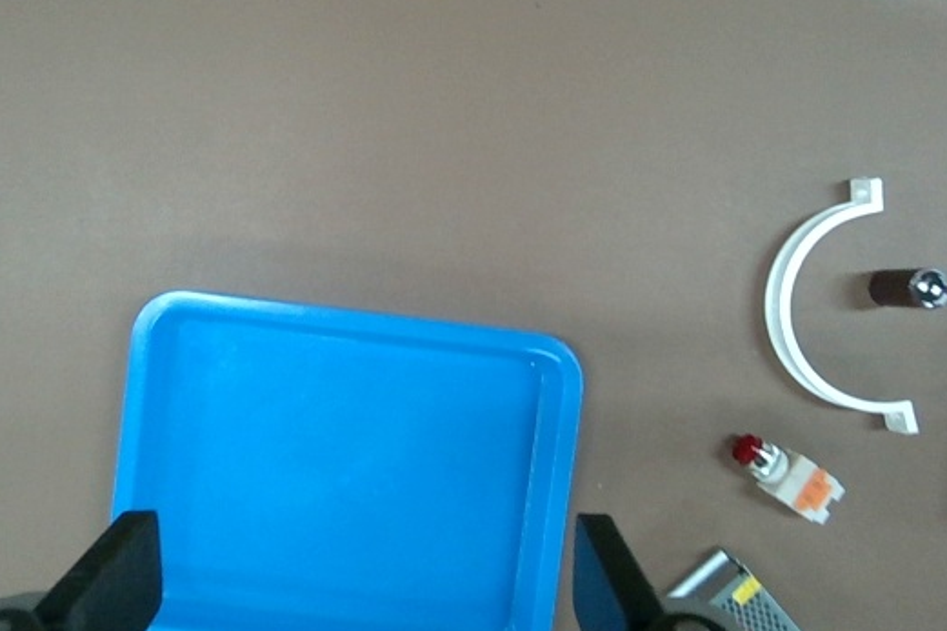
- depth from camera for the blue tray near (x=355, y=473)
Answer in a sentence.
- It's about 0.538 meters away.
- Is the blue tray located on the left relative to the gripper in this image? Answer yes or no.
- yes
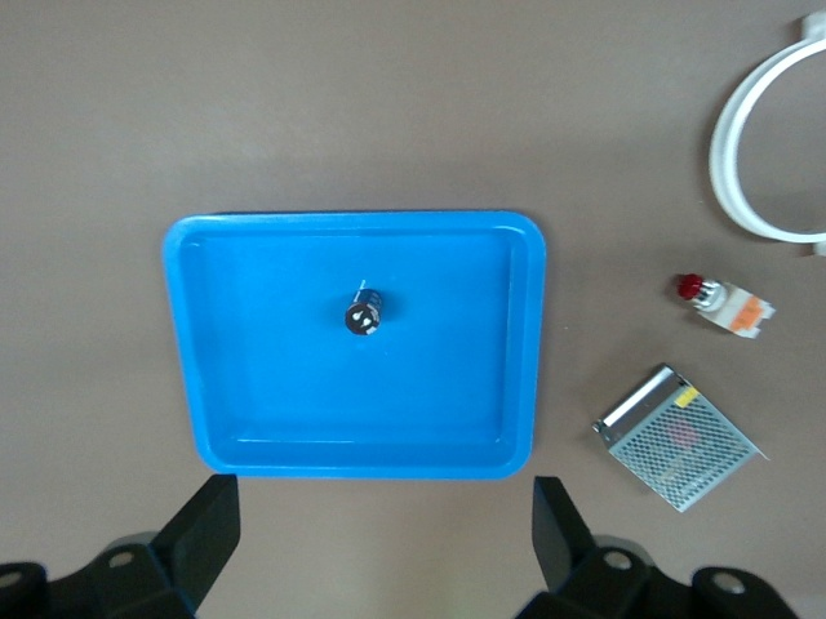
- depth from camera for the blue tray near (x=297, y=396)
Answer in a sentence.
- It's about 0.505 meters away.
- Is the white curved clip located on the left relative to the gripper in this image? Answer yes or no.
- no
